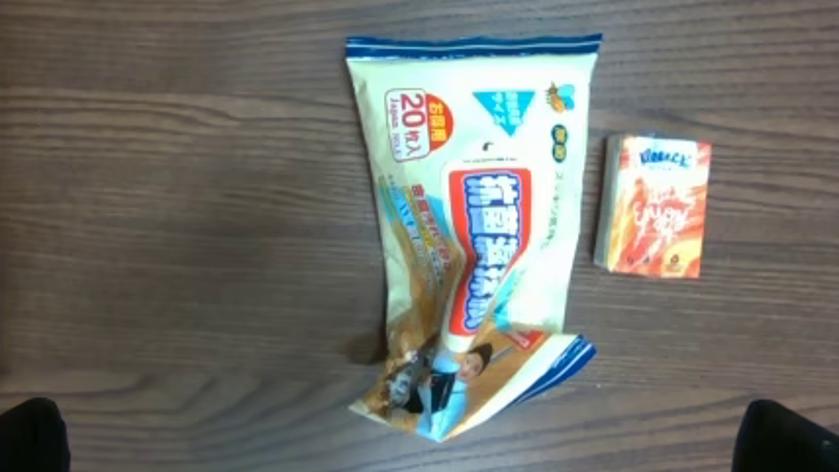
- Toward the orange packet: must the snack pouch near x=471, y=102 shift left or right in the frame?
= right
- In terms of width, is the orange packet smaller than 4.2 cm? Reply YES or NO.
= NO
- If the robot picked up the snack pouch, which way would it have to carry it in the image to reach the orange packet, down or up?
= down
